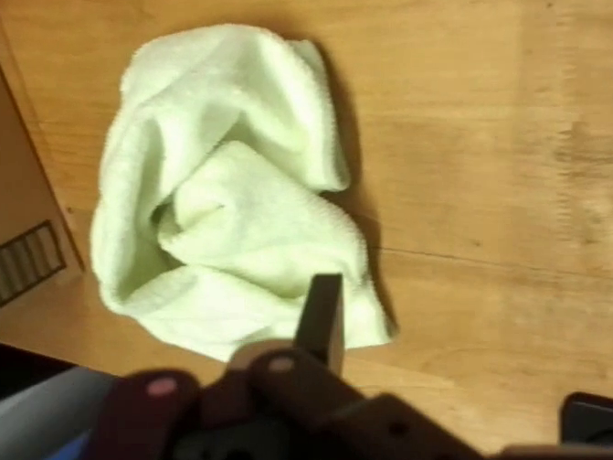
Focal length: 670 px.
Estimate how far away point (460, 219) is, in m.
0.33
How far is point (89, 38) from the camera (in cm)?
38.6
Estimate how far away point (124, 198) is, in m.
0.30
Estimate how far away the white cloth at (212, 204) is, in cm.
31.1
